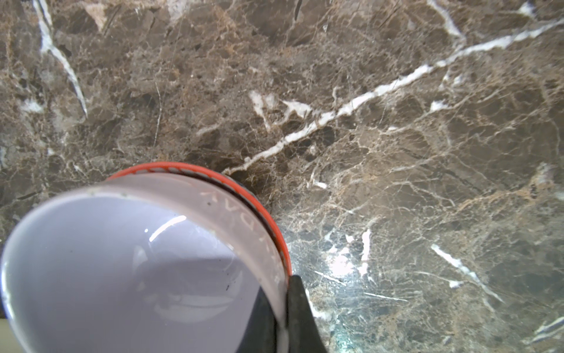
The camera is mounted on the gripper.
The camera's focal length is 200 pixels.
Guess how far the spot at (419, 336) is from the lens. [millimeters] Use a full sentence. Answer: The spot at (419, 336) appears at a camera distance of 180 mm.
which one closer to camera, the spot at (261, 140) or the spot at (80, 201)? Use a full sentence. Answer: Of the two, the spot at (261, 140) and the spot at (80, 201), the one nearest the camera is the spot at (80, 201).
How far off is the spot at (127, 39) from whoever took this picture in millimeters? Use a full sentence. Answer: Seen from the camera, the spot at (127, 39) lies at a depth of 132 mm.
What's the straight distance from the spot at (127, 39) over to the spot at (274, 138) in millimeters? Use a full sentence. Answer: A straight line from the spot at (127, 39) to the spot at (274, 138) would be 116 mm long.
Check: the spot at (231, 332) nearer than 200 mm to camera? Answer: Yep
